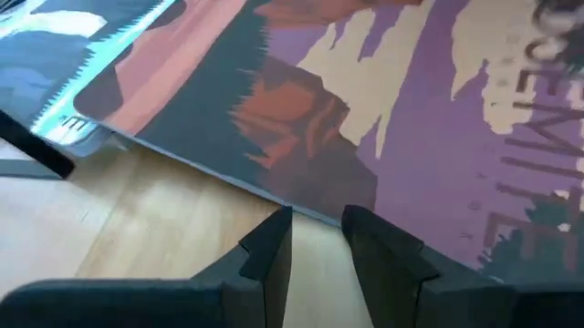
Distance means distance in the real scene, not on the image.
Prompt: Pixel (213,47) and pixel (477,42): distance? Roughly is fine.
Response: Approx. 13 cm

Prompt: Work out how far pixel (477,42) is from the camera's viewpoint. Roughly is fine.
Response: Approx. 14 cm

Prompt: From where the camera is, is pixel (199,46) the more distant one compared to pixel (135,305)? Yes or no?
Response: Yes

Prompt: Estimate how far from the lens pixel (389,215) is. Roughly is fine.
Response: Approx. 10 cm

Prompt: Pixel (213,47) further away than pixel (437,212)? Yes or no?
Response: Yes

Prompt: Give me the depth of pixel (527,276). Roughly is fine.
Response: Approx. 9 cm

